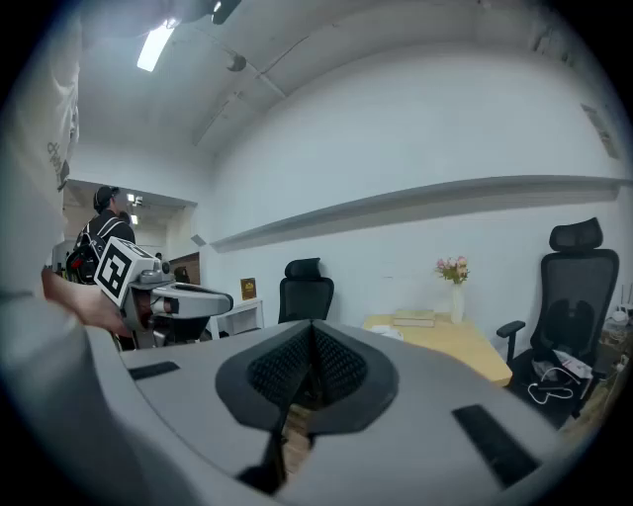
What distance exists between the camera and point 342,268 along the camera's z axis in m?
1.108

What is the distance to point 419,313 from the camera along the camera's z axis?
727mm

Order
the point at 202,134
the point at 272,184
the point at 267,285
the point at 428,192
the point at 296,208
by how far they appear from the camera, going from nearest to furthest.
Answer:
the point at 428,192
the point at 296,208
the point at 272,184
the point at 267,285
the point at 202,134

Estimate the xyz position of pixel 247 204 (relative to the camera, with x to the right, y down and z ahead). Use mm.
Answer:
(-740, -493, 1514)

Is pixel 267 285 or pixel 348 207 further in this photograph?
pixel 267 285

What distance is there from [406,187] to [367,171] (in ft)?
0.896

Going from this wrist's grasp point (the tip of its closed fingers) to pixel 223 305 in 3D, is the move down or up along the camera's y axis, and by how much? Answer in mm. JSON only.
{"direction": "down", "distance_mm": 27}

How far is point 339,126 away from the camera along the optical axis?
3.268ft

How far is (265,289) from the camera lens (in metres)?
1.535

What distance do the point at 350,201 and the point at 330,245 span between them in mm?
385

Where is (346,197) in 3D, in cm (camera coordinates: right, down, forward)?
(20.5, -34.4, 94.5)

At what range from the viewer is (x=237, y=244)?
1861mm

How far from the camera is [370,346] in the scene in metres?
0.071

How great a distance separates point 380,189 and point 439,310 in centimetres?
85.5

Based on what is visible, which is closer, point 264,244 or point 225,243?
point 264,244

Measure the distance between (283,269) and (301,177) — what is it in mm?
848

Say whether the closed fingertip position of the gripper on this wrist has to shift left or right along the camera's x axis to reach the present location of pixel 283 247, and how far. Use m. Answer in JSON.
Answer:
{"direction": "left", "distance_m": 0.306}

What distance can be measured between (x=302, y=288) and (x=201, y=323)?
0.983 metres

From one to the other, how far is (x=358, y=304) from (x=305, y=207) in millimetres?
830

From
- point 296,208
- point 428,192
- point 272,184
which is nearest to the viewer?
point 428,192

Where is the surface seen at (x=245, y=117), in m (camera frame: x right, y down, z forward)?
(-1.012, -1.919, 1.627)

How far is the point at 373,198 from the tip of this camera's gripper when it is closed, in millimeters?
950

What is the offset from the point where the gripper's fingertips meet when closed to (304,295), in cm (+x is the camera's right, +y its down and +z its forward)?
(-8.1, 29.9, 100.8)

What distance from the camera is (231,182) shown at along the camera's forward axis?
177.9cm

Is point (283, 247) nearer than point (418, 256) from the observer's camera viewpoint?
No

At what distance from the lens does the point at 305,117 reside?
1194mm

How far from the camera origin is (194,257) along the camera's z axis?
2.525 metres
